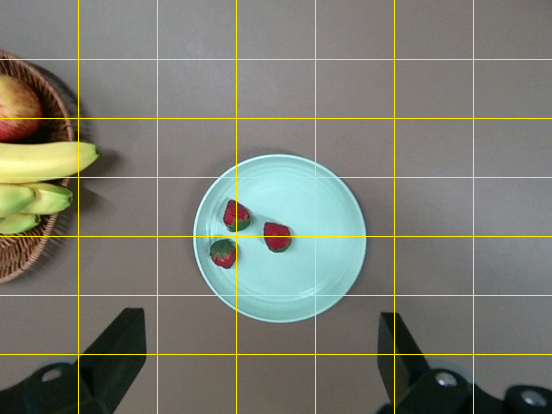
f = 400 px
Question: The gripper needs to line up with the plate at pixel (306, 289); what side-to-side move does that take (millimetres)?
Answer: 32 to the right

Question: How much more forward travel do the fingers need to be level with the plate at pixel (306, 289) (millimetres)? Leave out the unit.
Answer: 309

